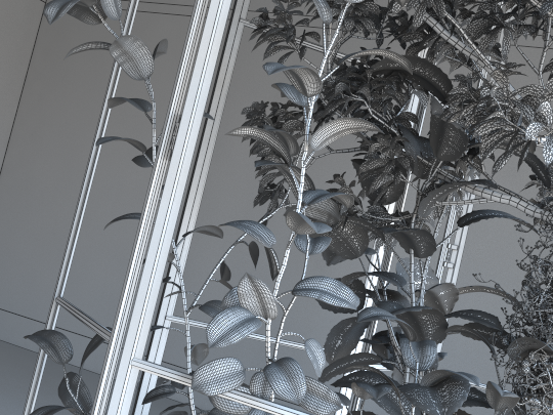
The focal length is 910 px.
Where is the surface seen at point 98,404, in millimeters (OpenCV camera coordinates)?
(-409, 452, 2083)

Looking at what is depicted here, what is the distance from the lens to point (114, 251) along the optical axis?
9.25 meters

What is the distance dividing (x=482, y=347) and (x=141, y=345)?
19.3 feet

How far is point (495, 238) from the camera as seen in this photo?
7620mm

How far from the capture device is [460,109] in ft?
6.95

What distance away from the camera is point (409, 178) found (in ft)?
11.8

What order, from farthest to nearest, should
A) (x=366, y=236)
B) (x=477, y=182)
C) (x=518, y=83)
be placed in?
(x=518, y=83)
(x=366, y=236)
(x=477, y=182)

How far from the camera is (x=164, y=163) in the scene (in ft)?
6.98

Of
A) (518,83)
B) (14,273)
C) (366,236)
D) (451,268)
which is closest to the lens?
(366,236)

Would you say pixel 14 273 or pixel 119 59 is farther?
pixel 14 273

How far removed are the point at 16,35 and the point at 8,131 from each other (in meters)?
1.08

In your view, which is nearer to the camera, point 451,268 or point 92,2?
point 92,2

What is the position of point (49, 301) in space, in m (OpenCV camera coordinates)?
(-2.39, 0.99, 9.49)

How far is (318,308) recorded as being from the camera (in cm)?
818

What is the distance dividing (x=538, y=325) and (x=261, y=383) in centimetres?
96

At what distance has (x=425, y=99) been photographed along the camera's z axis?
319 cm

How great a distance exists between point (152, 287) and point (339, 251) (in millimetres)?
1008

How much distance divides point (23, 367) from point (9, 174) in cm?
257

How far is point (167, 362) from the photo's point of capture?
28.7 feet

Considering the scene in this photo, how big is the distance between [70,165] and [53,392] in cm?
297

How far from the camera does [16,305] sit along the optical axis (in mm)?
9668

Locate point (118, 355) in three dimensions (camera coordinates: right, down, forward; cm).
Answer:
(-37, 34, 210)

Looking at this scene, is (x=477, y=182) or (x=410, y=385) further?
(x=477, y=182)
